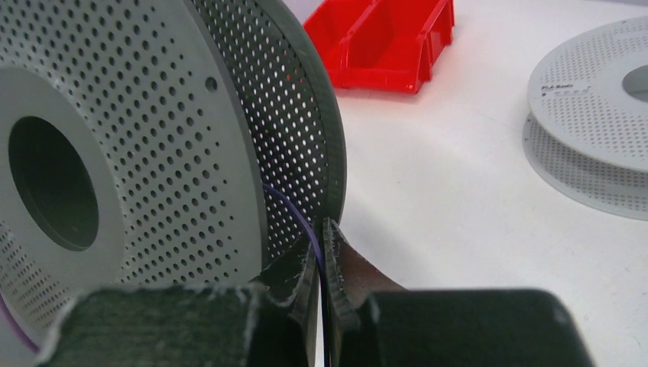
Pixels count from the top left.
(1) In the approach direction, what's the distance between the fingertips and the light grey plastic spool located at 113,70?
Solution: Approximately 2.3cm.
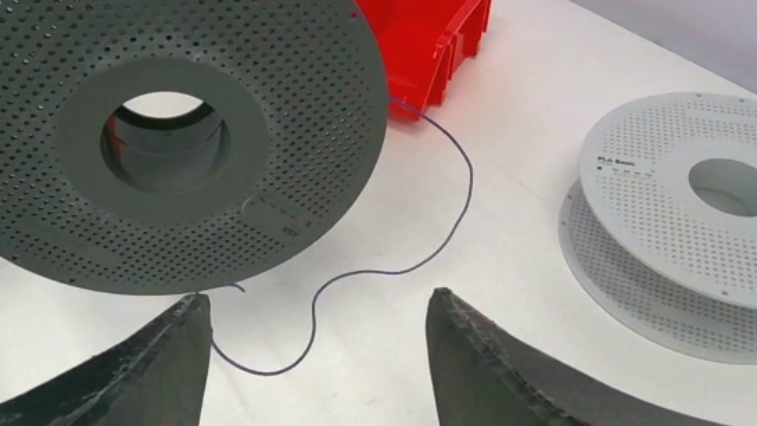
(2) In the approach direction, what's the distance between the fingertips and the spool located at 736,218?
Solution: Approximately 16.7cm.
